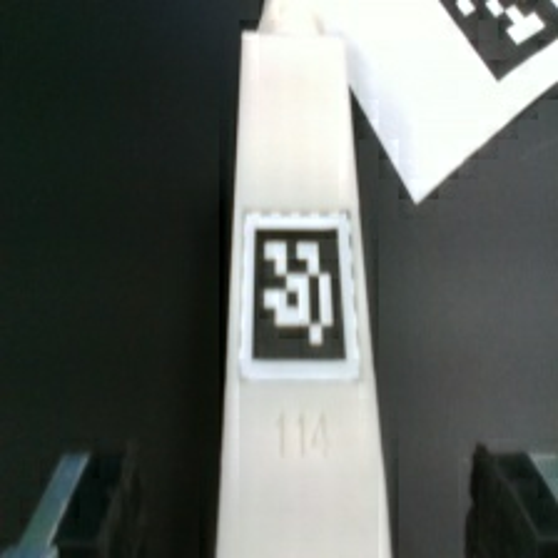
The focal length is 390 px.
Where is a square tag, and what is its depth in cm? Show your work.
Position in the image: (297, 317)
Edge pixels: (242, 297), (352, 297)
Apparent size = 352 - 242 = 110 px
Real size ≈ 2.4 cm
Depth = focal length * real size / apparent size = 390 * 2.4 / 110 = 8.5 cm
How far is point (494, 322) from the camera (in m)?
0.123
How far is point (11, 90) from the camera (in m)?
0.155
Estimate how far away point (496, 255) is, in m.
0.131
